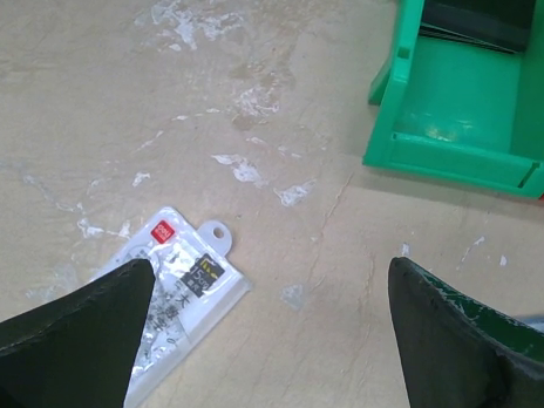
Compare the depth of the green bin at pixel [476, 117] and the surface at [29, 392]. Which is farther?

The green bin at pixel [476, 117]

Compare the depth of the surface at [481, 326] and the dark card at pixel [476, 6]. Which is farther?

The dark card at pixel [476, 6]

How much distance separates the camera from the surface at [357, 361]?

0.310 m

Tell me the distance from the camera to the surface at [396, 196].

0.321 m

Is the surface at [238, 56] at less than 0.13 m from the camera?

No

